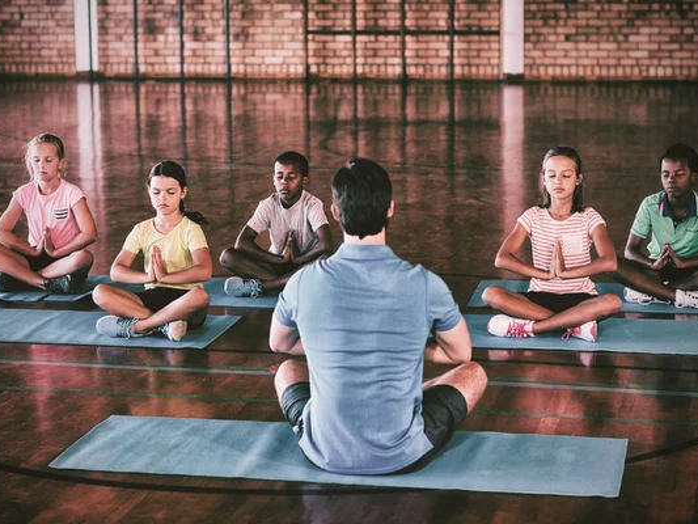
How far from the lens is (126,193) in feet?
28.4

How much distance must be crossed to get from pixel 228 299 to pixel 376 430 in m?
2.52

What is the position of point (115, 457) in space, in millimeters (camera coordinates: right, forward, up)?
(-716, 3752, -602)

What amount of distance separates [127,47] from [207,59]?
3.92 feet

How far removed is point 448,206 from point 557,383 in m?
3.69

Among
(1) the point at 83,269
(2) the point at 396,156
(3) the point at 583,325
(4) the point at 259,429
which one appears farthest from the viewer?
(2) the point at 396,156

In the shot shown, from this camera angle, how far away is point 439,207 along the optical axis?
26.4ft

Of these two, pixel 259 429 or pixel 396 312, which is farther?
pixel 259 429

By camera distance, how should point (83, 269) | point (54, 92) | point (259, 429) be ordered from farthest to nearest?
point (54, 92) > point (83, 269) > point (259, 429)

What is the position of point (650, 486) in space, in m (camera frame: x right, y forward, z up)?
(0.86, 3.50, -0.64)

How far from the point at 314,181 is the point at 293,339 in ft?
18.6

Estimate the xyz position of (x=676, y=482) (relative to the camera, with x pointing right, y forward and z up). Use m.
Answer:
(0.94, 3.53, -0.64)

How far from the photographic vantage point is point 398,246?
6.88 meters

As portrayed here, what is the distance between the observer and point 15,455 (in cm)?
382

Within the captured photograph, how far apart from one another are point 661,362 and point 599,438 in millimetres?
944

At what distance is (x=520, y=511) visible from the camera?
3334 mm

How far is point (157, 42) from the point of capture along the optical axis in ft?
58.6

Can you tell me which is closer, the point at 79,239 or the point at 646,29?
the point at 79,239

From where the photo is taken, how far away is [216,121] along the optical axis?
12938mm

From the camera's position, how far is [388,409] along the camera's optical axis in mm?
3333

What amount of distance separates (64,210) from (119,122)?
723 centimetres

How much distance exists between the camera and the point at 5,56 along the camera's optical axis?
18.4 metres

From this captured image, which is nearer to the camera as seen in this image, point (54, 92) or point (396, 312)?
point (396, 312)
